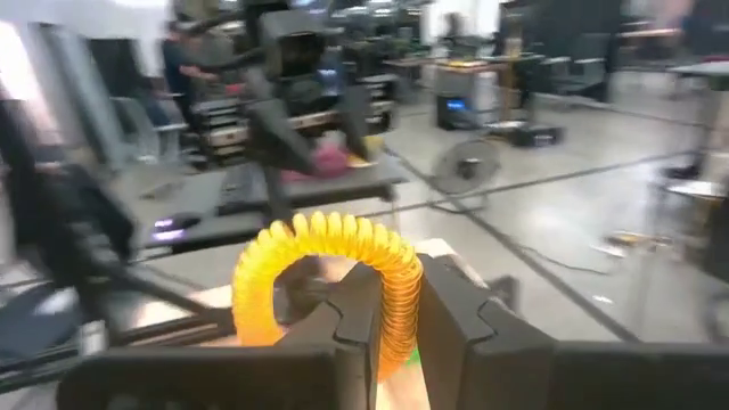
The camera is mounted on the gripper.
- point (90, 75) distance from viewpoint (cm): 418.1
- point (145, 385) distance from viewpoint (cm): 3.5
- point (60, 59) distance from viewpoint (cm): 406.6
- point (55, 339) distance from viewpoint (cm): 120.4
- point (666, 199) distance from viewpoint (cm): 285.5
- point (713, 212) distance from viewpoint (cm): 192.0
